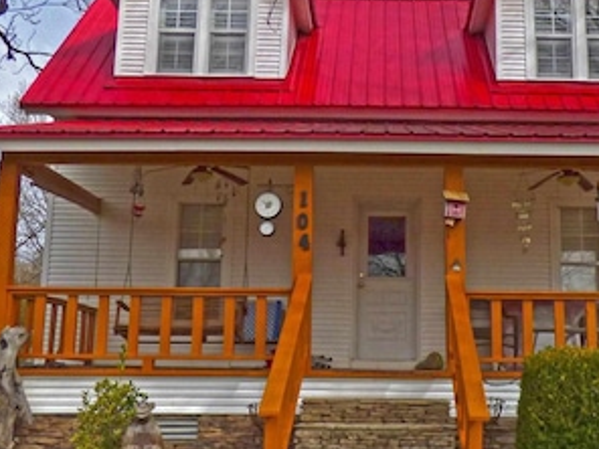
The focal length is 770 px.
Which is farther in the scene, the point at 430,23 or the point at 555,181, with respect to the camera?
the point at 430,23

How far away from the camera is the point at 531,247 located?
9.23 m

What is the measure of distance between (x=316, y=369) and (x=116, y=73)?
14.7 ft

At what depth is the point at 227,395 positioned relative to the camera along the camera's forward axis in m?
7.25

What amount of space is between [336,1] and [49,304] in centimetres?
662

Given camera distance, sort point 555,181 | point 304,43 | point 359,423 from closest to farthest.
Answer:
point 359,423
point 555,181
point 304,43

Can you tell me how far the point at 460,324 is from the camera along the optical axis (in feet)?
21.0

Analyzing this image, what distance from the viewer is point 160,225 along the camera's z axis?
9650 millimetres

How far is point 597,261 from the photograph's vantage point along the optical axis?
9.20 m

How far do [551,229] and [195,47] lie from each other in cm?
494

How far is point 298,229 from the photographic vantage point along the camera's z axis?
749 cm

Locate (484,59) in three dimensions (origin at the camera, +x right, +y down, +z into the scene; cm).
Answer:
(251, -223, 1031)

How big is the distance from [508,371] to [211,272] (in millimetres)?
3932

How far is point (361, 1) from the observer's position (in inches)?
485

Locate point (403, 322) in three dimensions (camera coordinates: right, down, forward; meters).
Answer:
(1.26, 1.18, 9.19)

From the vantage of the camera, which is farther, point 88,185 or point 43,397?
point 88,185

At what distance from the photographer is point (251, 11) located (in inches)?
390

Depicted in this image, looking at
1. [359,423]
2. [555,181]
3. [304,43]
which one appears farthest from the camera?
[304,43]

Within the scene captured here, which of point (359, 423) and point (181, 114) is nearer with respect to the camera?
point (359, 423)

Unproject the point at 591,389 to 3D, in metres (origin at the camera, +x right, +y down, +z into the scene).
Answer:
(2.23, 1.26, 5.65)

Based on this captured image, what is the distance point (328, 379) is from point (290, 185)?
2.98 m

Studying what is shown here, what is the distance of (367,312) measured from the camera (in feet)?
30.3

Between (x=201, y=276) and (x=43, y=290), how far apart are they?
94.7 inches
